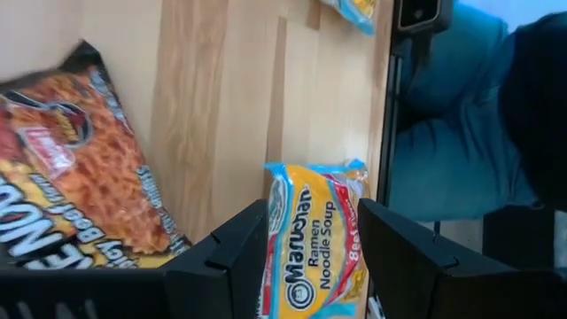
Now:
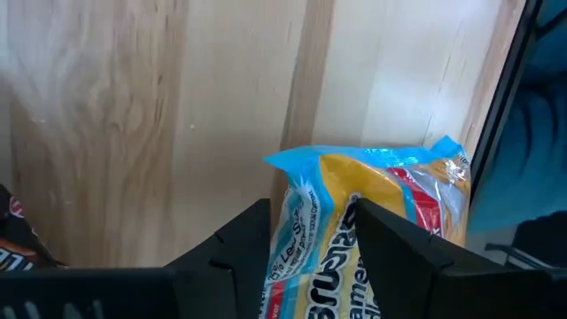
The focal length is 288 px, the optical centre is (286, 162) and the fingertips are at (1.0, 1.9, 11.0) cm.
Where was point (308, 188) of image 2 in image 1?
[282, 179]
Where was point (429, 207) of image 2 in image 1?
[342, 191]
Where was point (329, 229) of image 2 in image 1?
[294, 201]
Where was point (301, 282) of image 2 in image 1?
[282, 237]
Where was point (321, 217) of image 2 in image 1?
[289, 193]
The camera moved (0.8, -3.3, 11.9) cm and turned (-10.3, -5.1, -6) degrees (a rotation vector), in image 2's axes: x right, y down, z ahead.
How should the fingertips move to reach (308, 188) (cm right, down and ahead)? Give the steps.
Match in image 1: (282, 179)
Lens distortion: small
Without the rotation = (282, 179) rotated by (10.3, 5.1, 6) degrees = (309, 128)
Parallax in y = 128 − 188 = -60 px
Pixels from centre = 128 − 162 = -34 px
Depth = (focal length × move down − pixels from centre × move ahead) ÷ parallax = (288 × (-3.3) − (-34) × 11.9) ÷ (-60) = (-950.4 − (-404.6)) ÷ (-60) = -545.8 ÷ (-60) = 9.1 cm
Right of the camera = (x − centre x) × depth ÷ focal length = (308 − 286) × 9.1 ÷ 288 = 0.7 cm
Down from the camera = (y − centre y) × depth ÷ focal length = (188 − 162) × 9.1 ÷ 288 = 0.8 cm
Offset = (right, down, depth) − fingertips = (0.7, 0.8, 9.1) − (1.0, 1.9, 11.0) = (-0.3, -1.1, -1.9) cm
Would the fingertips close on that exact spot? maybe
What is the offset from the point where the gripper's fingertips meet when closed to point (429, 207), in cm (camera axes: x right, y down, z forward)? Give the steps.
Match in image 1: (342, 191)
Lens distortion: small
Without the rotation = (342, 191) rotated by (10.3, 5.1, 6) degrees = (368, 146)
Parallax in x = 368 − 429 = -61 px
Pixels from centre = 368 − 286 = 82 px
Depth = (focal length × move right − pixels from centre × move ahead) ÷ parallax = (288 × 0.8 − 82 × 11.9) ÷ (-61) = (230.4 − 975.8) ÷ (-61) = -745.4 ÷ (-61) = 12.2 cm
Right of the camera = (x − centre x) × depth ÷ focal length = (429 − 286) × 12.2 ÷ 288 = 6.1 cm
Down from the camera = (y − centre y) × depth ÷ focal length = (207 − 162) × 12.2 ÷ 288 = 1.9 cm
Offset = (right, down, depth) − fingertips = (6.1, 1.9, 12.2) − (1.0, 1.9, 11.0) = (5.1, 0.0, 1.2) cm
Would the fingertips close on that exact spot? no
